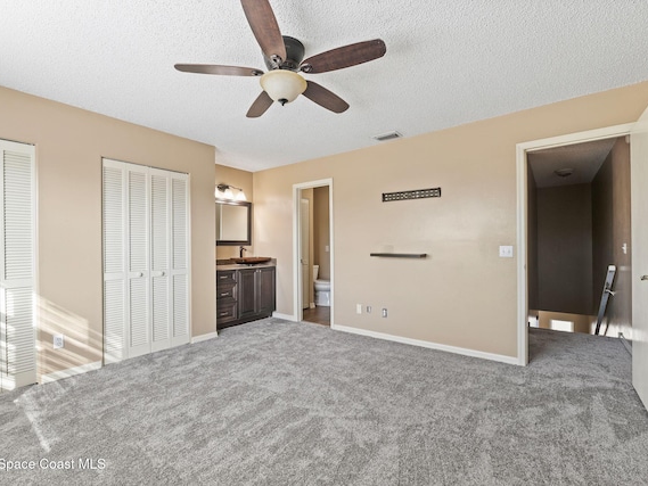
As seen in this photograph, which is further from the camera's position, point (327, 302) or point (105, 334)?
point (327, 302)

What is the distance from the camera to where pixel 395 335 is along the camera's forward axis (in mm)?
4101

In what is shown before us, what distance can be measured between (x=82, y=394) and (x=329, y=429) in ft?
6.81

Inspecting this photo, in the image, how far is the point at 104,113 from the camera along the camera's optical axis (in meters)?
3.18

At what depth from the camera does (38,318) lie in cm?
278

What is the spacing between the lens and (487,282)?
3.44 metres

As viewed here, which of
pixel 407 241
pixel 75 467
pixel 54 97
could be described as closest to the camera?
pixel 75 467

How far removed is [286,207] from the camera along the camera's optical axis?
5.28 m

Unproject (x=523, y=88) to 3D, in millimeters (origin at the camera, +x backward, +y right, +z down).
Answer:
(-2766, 1684, -1311)

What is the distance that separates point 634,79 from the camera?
266 cm

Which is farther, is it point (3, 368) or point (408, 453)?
point (3, 368)

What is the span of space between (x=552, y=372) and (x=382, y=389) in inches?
65.9

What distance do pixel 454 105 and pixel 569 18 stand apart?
118 cm

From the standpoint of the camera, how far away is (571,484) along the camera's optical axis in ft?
5.38

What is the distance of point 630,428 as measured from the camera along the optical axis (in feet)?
6.96

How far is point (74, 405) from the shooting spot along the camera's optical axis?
2.39 m

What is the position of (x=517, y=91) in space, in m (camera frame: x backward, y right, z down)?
(-2.83, 1.67, -1.31)

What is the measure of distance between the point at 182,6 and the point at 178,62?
598 millimetres

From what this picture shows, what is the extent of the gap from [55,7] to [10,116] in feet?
4.88

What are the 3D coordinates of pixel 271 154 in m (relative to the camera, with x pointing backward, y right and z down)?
(-4.62, -0.77, -1.28)

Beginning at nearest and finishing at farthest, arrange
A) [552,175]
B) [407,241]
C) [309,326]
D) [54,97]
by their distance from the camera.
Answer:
[54,97] → [407,241] → [309,326] → [552,175]

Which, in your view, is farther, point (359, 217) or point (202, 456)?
point (359, 217)

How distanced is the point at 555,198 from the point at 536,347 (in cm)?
476
